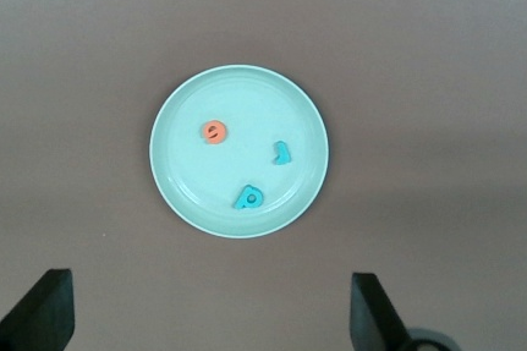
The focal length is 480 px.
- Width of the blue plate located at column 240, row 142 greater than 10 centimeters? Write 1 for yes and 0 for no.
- 1
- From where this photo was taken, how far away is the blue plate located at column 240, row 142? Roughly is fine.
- It's 0.54 meters away.
